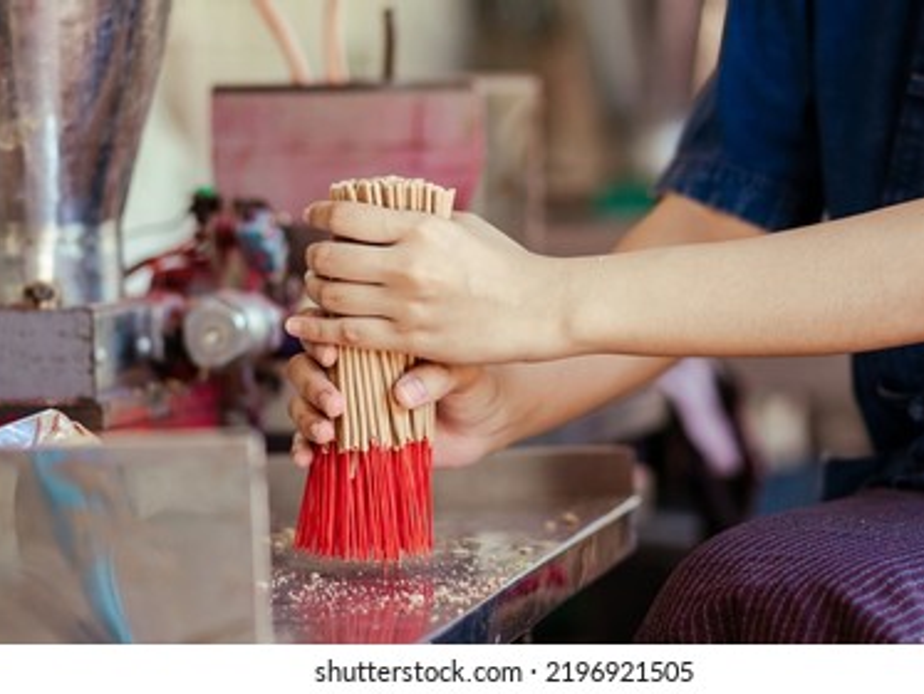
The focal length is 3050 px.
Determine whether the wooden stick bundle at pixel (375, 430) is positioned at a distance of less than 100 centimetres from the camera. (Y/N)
N.
